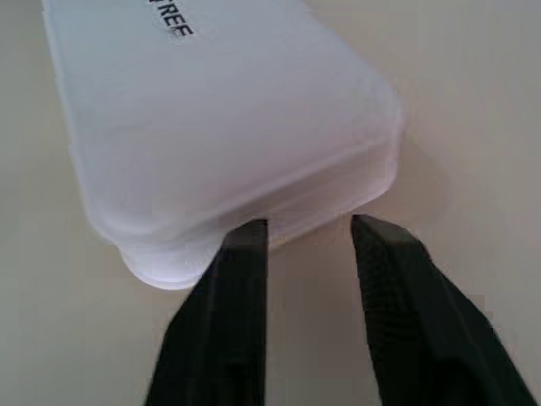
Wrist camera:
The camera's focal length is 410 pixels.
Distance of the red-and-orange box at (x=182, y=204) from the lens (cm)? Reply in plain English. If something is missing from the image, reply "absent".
absent
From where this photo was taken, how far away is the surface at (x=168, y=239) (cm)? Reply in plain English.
From where the picture was taken, the surface at (x=168, y=239) is about 9.1 centimeters away.
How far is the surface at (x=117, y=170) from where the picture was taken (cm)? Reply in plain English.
The distance from the camera to the surface at (x=117, y=170) comes out to 9.5 centimeters.
